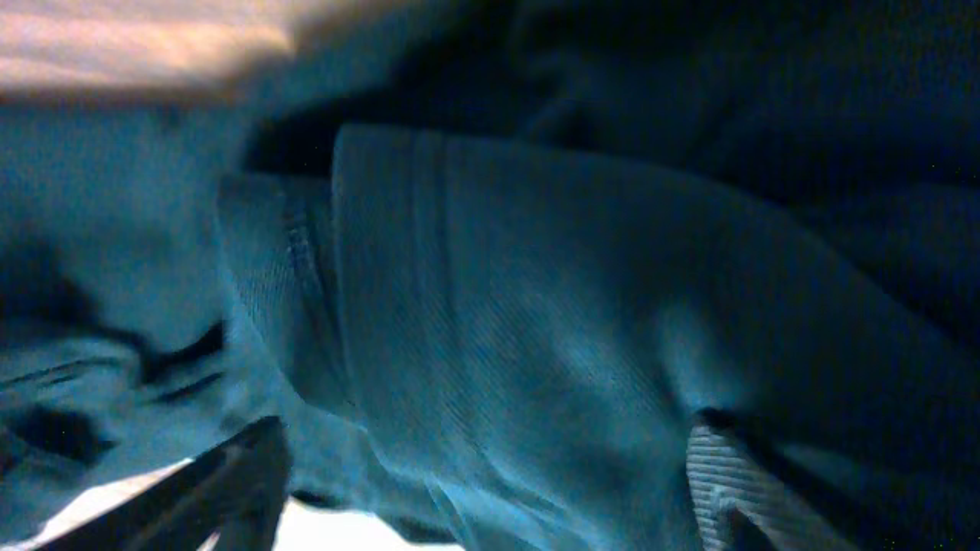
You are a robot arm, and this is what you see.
> Where is the navy garment at pixel (576, 227) relative to my fingertips, in my own frame? No need to be exact. Say it as you would aloud.
Two centimetres to the right, four centimetres up and one centimetre forward.
